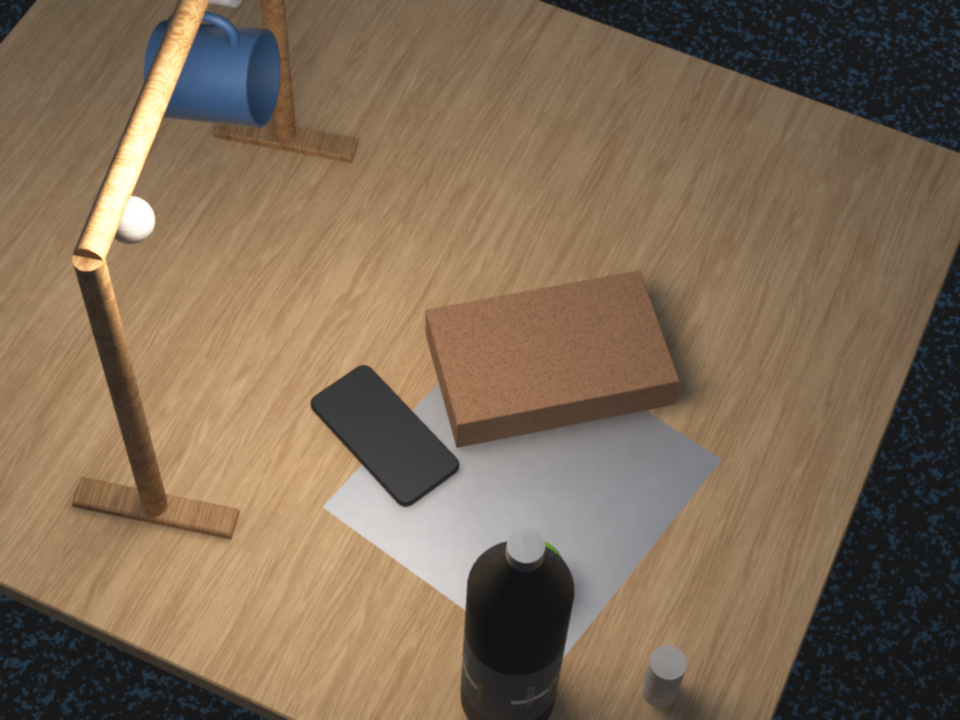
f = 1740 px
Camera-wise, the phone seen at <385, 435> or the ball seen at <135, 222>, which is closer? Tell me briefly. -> Closer: the ball
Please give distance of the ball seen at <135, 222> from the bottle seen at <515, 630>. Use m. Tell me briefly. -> About 0.45 m apart.
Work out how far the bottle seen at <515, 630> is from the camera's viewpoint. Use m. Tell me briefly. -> Approximately 1.39 m.
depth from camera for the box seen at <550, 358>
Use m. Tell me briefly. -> Looks like 1.75 m.
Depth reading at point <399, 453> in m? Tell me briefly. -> Looks like 1.73 m.
